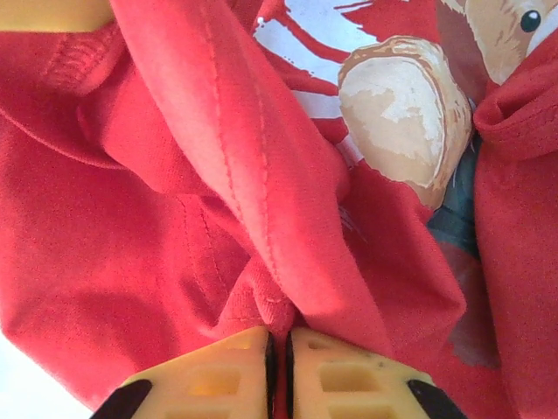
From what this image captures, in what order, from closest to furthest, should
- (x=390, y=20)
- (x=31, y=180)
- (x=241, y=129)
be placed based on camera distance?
(x=241, y=129), (x=31, y=180), (x=390, y=20)

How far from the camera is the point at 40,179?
9.5 centimetres

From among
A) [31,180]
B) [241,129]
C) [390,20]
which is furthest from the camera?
[390,20]

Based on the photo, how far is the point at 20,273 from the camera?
97 mm

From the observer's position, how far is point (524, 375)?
11.3 cm

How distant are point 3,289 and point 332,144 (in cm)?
10.4

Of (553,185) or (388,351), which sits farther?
(553,185)

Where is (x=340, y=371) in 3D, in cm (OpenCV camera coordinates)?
(1.3, 3.3, 6.9)

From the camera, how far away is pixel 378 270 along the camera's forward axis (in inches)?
4.18

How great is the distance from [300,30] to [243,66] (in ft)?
0.211

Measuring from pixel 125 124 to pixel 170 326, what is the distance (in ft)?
0.220

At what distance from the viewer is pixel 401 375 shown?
64 millimetres

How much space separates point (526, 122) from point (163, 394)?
0.134 m

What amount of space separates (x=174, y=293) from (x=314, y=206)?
0.066 meters

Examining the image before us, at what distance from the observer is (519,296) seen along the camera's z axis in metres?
0.118

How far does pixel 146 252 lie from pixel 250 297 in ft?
0.153

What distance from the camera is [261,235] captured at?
0.220 feet

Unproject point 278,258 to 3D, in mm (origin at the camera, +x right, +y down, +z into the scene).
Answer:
(0, 10, 68)

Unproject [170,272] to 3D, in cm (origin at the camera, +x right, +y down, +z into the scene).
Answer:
(-3.6, 2.1, 11.3)

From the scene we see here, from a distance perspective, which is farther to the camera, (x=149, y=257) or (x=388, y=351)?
(x=149, y=257)

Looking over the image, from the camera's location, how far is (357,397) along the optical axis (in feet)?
0.190

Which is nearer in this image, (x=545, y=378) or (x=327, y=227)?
(x=327, y=227)

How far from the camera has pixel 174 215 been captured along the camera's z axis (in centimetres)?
11.1
